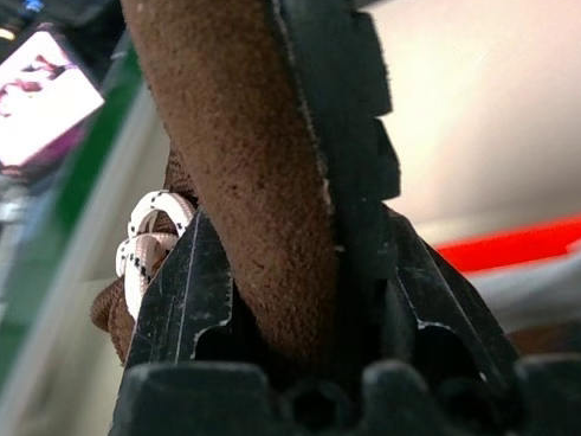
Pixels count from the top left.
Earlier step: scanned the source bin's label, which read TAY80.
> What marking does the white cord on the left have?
Small black flecks
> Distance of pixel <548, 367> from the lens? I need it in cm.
The depth is 5.9 centimetres.
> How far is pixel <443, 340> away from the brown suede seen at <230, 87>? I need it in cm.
It's about 4.3 centimetres.
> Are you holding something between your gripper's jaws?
Yes, there is an item between my jaws.
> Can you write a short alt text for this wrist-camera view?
A close-up of a dark gripper holding a brown, suede-like item with a dark ridged edge, against a blurred background.
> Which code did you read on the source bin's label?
The source bin's label read TAY80.
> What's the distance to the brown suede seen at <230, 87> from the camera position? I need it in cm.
5.6 centimetres.
